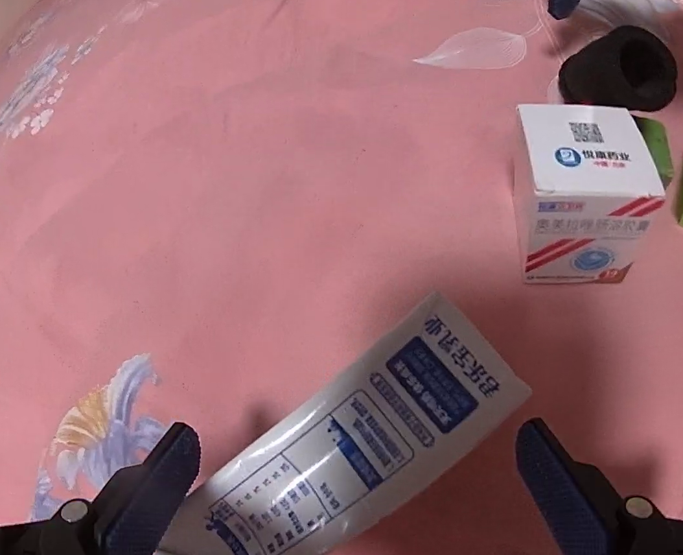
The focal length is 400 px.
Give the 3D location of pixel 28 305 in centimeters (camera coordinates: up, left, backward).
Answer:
(-1.2, 20.8, -20.2)

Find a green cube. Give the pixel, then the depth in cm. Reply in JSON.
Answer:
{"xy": [656, 145], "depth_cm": 12.4}

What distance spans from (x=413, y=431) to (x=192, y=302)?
115 mm

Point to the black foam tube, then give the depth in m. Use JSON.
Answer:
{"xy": [619, 70], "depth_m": 0.096}

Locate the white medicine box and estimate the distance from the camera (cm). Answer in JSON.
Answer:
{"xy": [584, 197], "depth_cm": 9.6}

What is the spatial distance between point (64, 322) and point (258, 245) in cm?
12.7

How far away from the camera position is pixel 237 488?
91 mm

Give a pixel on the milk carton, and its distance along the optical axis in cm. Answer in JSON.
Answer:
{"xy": [337, 469], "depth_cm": 8.9}

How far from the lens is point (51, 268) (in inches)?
8.19

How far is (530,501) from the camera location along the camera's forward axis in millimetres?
107

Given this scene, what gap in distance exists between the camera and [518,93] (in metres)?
0.175

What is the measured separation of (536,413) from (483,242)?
0.225 feet

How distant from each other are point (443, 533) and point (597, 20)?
0.299 meters

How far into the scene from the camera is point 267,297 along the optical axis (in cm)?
15.8

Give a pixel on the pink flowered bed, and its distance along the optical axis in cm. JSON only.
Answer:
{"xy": [240, 158], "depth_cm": 19.6}

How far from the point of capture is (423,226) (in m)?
0.158

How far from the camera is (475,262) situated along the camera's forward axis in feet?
0.483

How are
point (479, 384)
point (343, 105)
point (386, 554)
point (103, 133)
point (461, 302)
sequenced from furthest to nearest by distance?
point (103, 133) → point (343, 105) → point (461, 302) → point (386, 554) → point (479, 384)

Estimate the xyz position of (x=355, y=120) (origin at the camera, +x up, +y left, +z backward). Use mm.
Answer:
(79, -6, -189)

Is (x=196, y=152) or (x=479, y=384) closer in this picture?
(x=479, y=384)

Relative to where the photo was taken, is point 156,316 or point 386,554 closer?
point 386,554

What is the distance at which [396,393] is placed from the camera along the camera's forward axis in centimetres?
9.3
